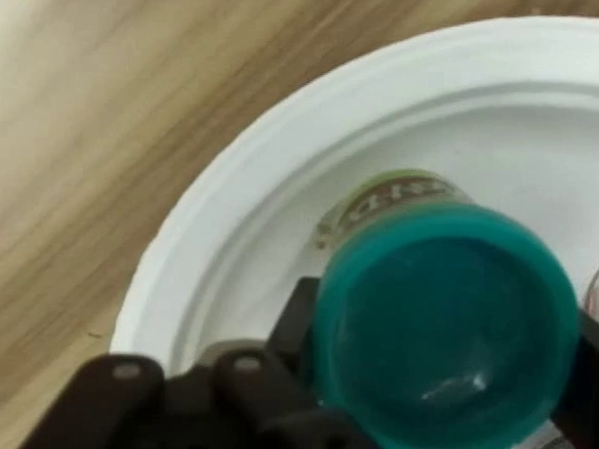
Q: distance camera the white plate near <548, 57>
Measure in cm. Reply in plain English.
A: It's roughly 18 cm from the lens.
Q: Am I right that the point at <384, 421> is closer to the camera than the point at <146, 362>, or not? Reply YES or NO.
A: NO
Q: How far is the point at <411, 270> to the white plate near <548, 57>? Measure in cm. Reply in plain English.
A: Straight line: 7 cm.
Q: Which is further off, the point at <411, 270> or the point at <529, 9>? Reply in plain English.
A: The point at <529, 9> is further away.
Q: What's the range from the camera to the point at <69, 330>? Measure in cm. Reply in plain English.
A: It's 21 cm away.
